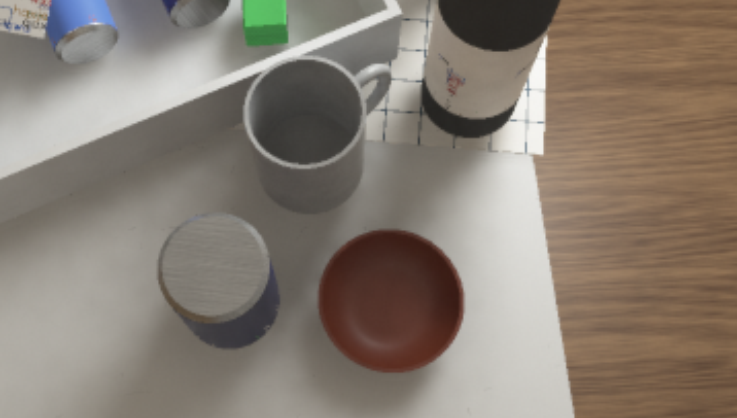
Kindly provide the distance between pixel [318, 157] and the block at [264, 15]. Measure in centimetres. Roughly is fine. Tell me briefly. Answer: roughly 12 cm
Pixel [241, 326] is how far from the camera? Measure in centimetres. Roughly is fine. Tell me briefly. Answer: 64 cm or so.
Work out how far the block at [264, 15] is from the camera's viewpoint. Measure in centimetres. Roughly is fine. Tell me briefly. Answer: It's roughly 75 cm from the lens.
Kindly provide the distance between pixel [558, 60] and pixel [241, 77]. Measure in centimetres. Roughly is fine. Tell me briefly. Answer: Roughly 97 cm.
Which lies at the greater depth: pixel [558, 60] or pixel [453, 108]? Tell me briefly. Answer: Pixel [558, 60] is deeper.
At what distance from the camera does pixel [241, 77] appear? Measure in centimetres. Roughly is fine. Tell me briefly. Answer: Around 69 cm.
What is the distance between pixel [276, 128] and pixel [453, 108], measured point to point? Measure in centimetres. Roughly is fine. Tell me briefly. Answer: My estimate is 14 cm.
